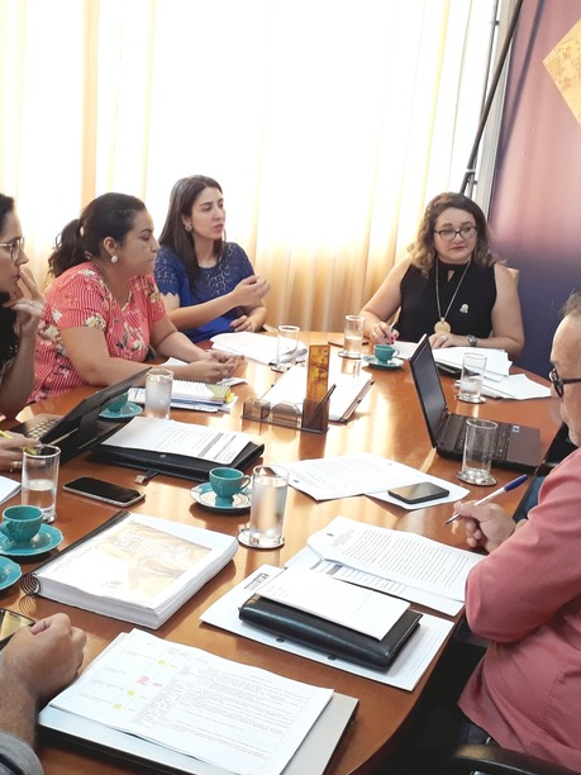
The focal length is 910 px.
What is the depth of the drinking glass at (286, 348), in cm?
321.3
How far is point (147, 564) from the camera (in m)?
1.499
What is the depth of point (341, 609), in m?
1.434
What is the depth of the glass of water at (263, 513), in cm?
169.0
